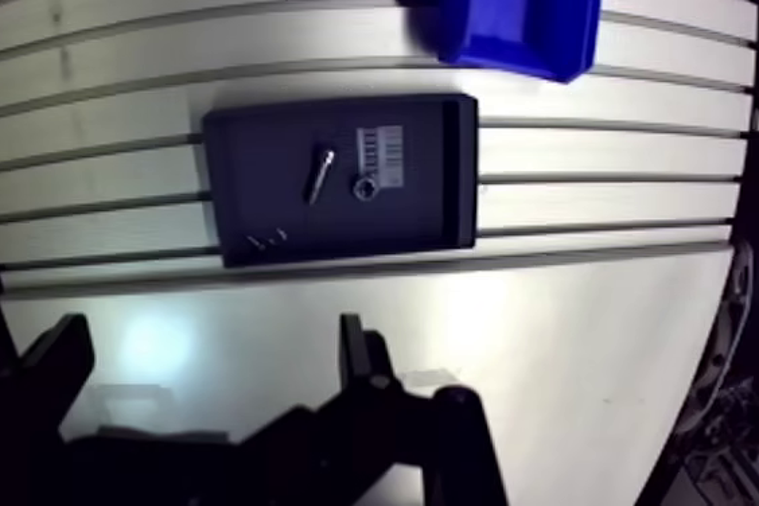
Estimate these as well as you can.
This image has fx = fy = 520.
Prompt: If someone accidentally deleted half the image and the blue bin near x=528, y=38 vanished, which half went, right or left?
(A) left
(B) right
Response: B

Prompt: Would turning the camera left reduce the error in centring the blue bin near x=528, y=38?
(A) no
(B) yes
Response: A

